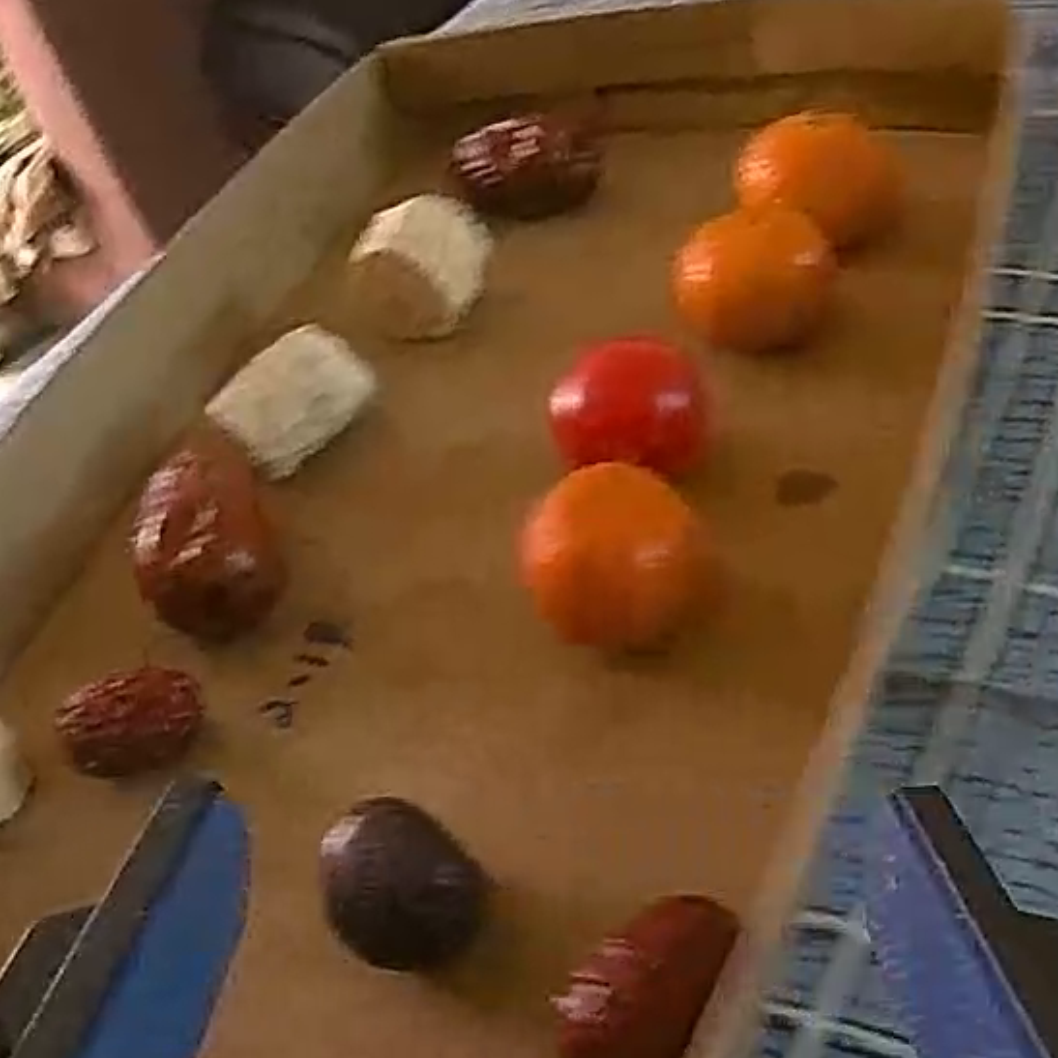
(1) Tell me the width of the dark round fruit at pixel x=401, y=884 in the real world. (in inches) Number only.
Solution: 1.1
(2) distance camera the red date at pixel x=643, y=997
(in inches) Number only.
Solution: 5.7
